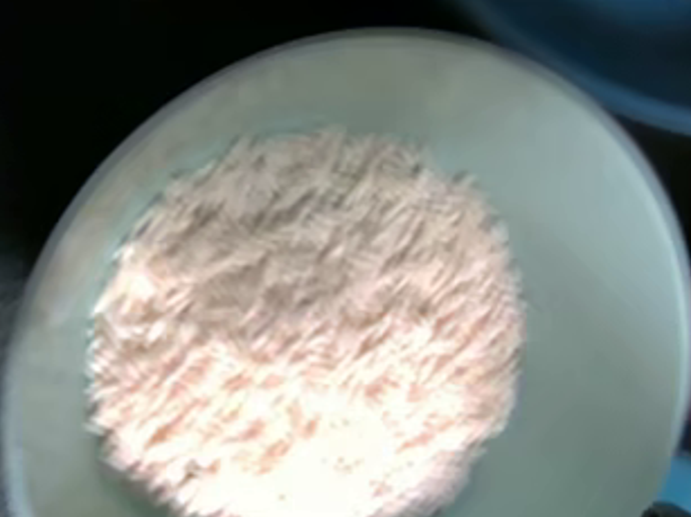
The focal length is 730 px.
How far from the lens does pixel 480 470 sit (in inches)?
6.49

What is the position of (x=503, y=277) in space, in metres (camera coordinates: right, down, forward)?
(0.034, 0.004, 0.160)

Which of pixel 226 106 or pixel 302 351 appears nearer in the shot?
pixel 226 106

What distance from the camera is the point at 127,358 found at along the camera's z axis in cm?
13.8

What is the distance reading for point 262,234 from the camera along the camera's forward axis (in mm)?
144

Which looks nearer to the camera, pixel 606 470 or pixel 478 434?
pixel 606 470

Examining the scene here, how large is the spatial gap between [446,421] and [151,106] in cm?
9.2

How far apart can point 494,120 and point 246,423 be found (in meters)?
0.075

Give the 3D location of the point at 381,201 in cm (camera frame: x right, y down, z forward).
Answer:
(0.7, -1.2, 15.1)

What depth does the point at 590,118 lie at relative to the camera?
0.121 meters

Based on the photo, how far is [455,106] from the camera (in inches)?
5.01

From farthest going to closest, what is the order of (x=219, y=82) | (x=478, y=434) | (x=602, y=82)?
1. (x=478, y=434)
2. (x=602, y=82)
3. (x=219, y=82)

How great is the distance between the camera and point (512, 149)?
0.446ft

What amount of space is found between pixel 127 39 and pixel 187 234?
0.040 metres

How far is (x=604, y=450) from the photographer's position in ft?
0.470

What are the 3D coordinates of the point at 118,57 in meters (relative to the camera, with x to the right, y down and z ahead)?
(-0.044, -0.039, 0.141)

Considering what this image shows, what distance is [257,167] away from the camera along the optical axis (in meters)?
0.143

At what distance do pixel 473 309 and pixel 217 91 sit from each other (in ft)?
0.265

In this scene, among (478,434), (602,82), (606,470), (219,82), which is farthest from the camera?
(478,434)

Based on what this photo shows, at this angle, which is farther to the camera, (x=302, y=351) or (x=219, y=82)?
(x=302, y=351)

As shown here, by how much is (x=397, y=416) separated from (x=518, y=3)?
0.092m

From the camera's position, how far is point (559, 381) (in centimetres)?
15.1

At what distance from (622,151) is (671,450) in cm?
5.7
